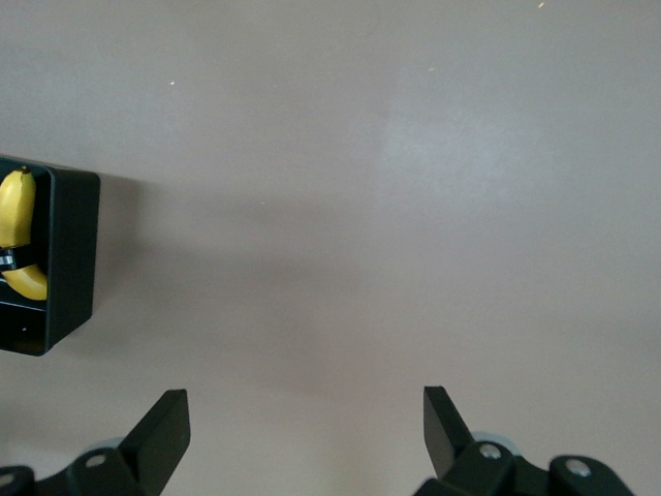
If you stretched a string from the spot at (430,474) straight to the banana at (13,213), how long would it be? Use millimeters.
~700 mm
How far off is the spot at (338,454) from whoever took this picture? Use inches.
~24.4 in
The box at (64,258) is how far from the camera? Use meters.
~0.502 m
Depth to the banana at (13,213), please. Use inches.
~20.3 in
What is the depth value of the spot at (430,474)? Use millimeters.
~616 mm
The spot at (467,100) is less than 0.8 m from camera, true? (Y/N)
Y
